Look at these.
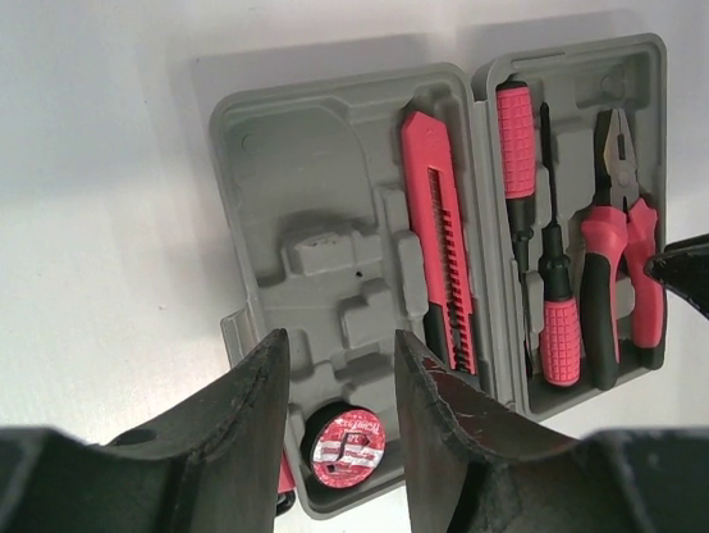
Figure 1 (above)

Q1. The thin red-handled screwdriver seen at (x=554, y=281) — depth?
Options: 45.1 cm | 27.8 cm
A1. 27.8 cm

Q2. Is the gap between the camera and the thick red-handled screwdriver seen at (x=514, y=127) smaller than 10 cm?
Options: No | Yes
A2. No

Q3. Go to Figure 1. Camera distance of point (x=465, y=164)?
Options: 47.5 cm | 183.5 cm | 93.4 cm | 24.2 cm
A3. 24.2 cm

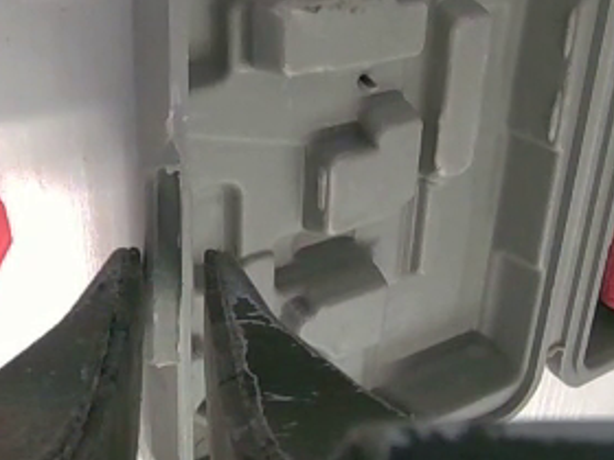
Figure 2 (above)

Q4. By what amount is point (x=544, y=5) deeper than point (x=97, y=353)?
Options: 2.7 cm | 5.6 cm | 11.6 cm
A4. 11.6 cm

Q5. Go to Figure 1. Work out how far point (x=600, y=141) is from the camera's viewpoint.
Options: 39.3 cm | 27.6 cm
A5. 27.6 cm

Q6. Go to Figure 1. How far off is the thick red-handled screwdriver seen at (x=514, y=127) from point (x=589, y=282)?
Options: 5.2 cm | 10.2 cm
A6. 10.2 cm

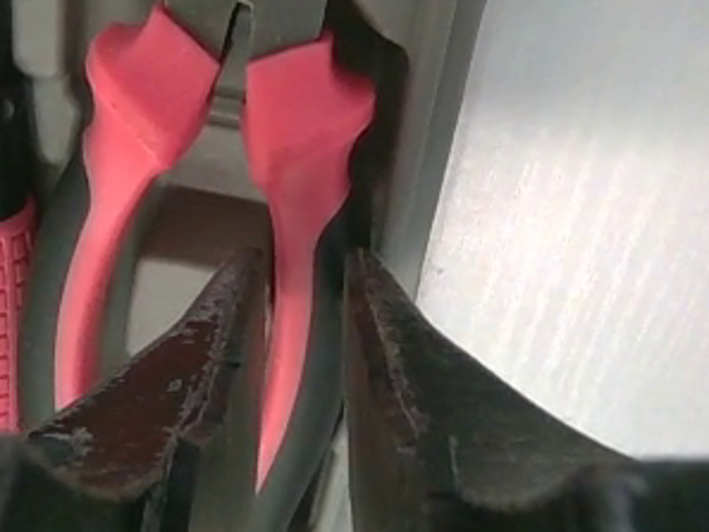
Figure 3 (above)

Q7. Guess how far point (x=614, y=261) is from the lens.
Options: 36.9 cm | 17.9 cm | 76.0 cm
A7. 17.9 cm

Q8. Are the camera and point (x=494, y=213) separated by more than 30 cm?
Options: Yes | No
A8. No

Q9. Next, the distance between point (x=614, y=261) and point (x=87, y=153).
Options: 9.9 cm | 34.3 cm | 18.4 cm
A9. 9.9 cm

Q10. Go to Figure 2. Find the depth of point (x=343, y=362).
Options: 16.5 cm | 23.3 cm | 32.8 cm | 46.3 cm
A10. 23.3 cm

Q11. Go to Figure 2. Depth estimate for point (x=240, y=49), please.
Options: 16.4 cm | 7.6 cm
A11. 16.4 cm

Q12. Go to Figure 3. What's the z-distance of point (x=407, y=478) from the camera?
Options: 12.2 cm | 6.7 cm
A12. 6.7 cm

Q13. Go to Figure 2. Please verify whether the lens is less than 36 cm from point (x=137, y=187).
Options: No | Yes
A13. Yes

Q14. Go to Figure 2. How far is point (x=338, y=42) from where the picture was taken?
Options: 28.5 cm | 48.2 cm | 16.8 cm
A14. 16.8 cm

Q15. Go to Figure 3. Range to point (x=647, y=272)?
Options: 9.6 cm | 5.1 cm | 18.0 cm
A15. 18.0 cm

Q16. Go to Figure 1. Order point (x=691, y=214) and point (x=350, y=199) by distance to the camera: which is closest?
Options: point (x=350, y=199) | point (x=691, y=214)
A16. point (x=350, y=199)

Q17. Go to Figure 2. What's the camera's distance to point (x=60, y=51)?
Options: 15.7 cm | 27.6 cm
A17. 15.7 cm

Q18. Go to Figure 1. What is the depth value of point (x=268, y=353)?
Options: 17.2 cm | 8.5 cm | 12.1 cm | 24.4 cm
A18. 12.1 cm

